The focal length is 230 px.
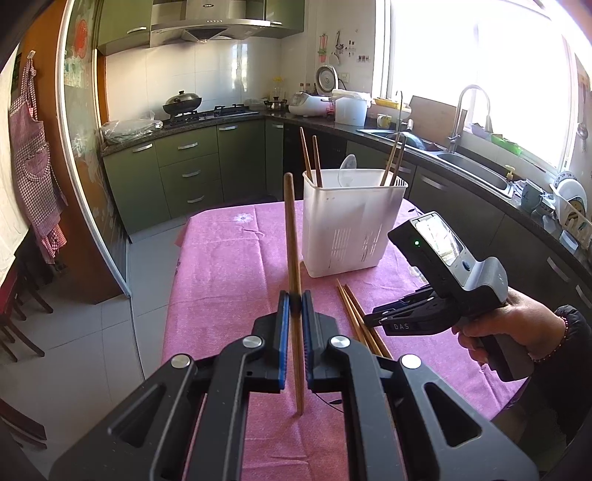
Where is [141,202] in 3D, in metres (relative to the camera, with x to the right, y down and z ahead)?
(-1.135, -0.297, 1.409)

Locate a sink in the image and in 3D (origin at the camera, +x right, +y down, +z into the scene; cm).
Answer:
[477, 170], at (93.2, -36.3, 83.1)

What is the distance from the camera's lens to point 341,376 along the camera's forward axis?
0.219 ft

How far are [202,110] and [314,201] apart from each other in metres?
2.05

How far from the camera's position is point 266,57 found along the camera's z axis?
173.0cm

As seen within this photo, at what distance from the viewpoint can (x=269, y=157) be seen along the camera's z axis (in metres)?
1.77

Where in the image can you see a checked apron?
(33,155)

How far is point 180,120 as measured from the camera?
144.3 centimetres

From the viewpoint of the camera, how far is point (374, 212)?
298 millimetres

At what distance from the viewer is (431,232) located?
0.18m

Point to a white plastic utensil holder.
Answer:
(348,229)

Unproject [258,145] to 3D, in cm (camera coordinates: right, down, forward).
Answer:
(-28.8, -78.5, 171.7)

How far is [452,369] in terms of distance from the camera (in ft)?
0.72

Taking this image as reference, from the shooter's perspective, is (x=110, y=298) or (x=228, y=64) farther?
(x=228, y=64)

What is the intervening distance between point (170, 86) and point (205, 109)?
0.43 m

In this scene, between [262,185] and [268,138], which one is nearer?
[268,138]

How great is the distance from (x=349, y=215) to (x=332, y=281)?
0.12 m

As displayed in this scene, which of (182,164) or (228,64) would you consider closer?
(182,164)

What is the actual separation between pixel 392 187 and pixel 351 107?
3.744 ft

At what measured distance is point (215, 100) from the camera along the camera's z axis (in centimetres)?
173.9
